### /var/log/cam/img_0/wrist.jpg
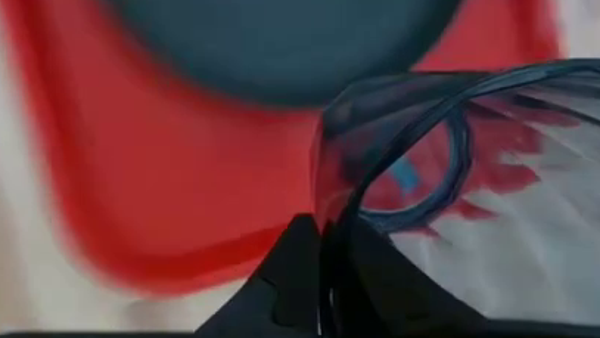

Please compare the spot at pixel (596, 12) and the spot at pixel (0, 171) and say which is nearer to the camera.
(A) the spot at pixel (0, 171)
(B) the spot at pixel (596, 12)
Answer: A
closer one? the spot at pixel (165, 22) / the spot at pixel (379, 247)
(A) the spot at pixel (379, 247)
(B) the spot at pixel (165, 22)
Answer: A
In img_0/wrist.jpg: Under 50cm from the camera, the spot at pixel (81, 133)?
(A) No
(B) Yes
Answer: B
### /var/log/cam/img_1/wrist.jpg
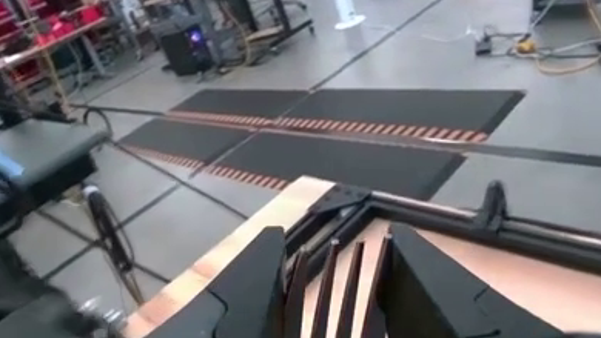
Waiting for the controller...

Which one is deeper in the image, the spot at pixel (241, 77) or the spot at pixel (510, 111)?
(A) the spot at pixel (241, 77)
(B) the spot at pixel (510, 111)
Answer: A
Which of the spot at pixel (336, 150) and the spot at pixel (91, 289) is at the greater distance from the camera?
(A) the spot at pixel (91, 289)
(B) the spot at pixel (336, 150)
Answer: B
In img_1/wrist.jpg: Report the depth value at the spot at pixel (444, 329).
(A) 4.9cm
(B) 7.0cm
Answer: B
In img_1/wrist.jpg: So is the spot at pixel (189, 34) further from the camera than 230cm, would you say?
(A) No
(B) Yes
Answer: B
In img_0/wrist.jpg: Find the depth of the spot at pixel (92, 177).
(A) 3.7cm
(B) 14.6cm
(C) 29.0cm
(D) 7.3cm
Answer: C
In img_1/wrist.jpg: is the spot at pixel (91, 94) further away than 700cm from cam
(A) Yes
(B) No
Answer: B
